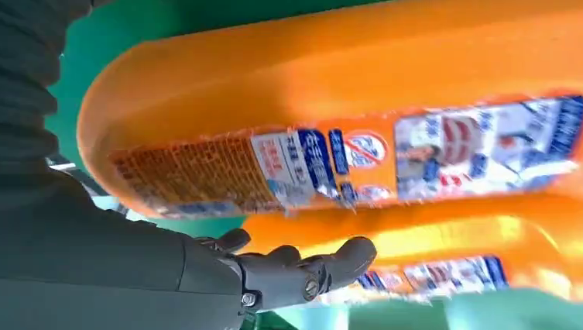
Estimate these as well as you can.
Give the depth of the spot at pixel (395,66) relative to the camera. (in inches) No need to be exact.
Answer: 4 inches
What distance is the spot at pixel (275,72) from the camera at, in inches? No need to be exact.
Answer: 5 inches
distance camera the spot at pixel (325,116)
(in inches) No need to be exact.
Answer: 5 inches
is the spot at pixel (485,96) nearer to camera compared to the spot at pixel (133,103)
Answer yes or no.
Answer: Yes
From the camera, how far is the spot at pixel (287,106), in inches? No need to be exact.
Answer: 5 inches
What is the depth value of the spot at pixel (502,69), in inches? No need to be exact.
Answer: 4 inches
